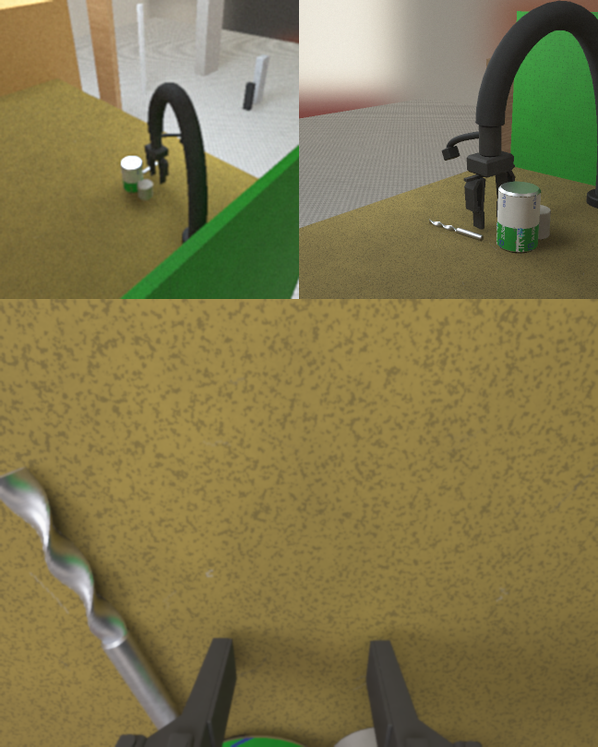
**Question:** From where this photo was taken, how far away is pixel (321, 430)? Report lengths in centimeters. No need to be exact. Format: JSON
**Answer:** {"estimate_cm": 11}

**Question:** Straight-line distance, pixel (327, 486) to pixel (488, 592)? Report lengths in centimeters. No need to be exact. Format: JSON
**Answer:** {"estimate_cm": 8}

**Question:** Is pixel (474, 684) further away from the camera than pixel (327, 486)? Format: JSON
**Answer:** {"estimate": true}

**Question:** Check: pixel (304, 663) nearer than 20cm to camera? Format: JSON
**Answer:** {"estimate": true}

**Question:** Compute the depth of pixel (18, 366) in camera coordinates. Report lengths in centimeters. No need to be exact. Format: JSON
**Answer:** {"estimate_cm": 10}

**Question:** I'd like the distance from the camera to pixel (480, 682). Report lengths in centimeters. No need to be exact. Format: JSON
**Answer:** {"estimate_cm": 16}

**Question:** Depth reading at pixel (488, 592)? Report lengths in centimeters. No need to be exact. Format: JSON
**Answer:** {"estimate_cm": 14}

